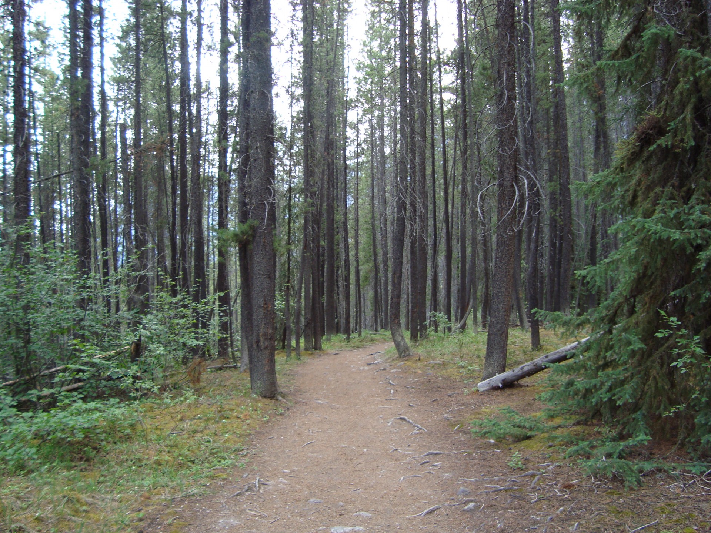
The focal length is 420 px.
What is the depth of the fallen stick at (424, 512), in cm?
439.1
